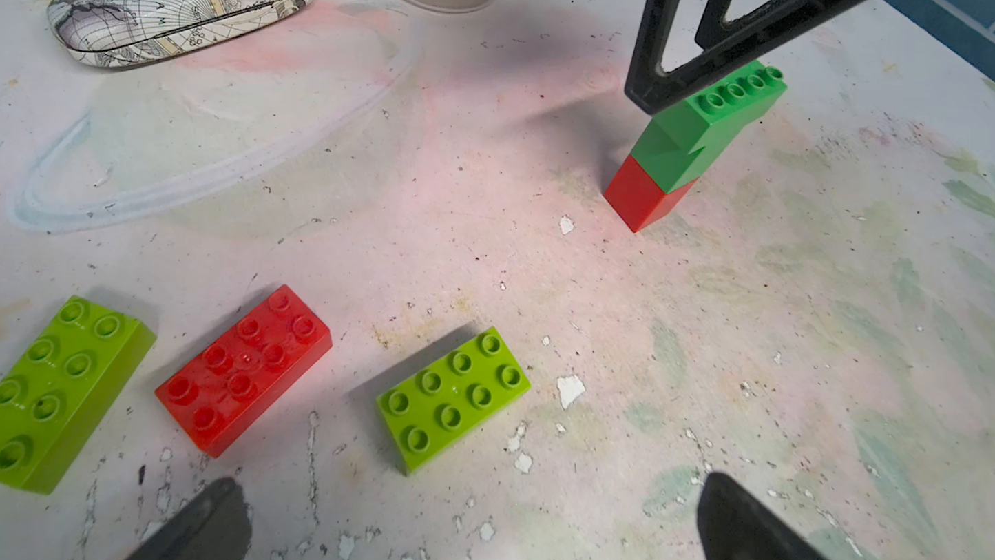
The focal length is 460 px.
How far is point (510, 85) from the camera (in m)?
0.34
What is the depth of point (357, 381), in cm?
21.9
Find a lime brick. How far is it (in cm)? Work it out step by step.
Position in the image: (472, 382)
Endpoints: (393, 436), (512, 356)
Size in pixels = √((512 - 393)² + (436 - 356)²) = 143 px
Actual size ≈ 6.1 cm
Distance = focal length × actual size / size in pixels = 460 × 6.1 / 143 = 19.6 cm
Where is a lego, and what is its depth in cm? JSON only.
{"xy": [18, 442], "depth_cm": 16.7}
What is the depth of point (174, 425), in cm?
19.8
